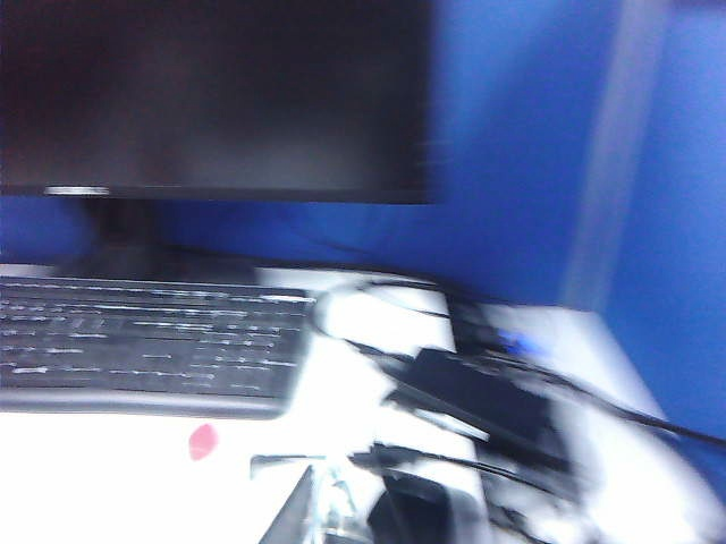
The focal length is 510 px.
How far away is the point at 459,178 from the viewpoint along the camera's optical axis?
0.577 meters

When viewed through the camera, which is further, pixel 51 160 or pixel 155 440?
pixel 51 160

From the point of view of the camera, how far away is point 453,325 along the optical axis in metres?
0.548

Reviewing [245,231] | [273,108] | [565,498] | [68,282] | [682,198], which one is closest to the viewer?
[565,498]

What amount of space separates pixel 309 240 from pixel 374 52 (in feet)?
0.915

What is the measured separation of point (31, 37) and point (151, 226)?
0.605ft

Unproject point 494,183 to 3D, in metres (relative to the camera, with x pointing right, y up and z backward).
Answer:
(0.139, 0.098, -0.577)

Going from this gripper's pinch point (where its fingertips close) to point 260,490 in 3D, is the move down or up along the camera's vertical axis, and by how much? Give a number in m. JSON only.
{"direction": "down", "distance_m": 0.108}

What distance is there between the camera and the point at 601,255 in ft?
1.973

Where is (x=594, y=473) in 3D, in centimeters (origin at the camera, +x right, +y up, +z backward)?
(18.4, -16.6, -42.3)

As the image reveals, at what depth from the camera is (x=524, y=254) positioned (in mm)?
617

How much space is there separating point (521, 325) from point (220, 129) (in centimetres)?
40.1

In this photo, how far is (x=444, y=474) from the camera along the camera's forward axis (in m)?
0.350

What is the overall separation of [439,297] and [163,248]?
0.298m

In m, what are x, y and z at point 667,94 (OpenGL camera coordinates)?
(0.275, 0.162, -0.478)

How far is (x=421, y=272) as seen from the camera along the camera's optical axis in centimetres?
63.2

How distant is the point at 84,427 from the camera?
15.47 inches

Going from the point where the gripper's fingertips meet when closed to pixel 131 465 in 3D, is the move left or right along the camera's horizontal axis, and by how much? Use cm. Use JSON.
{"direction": "left", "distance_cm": 15.7}

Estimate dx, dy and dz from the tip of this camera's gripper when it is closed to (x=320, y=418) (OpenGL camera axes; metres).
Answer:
(-0.029, -0.078, -0.303)

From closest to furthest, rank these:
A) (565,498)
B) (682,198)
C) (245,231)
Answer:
(565,498) < (682,198) < (245,231)

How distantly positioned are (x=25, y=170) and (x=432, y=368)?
385mm

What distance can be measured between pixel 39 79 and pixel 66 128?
0.040 meters

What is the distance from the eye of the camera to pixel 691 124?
1.451 feet

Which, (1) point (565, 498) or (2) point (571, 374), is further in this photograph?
(2) point (571, 374)

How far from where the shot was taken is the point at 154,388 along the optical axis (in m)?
0.405

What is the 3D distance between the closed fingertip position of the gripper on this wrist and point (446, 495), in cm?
24.3
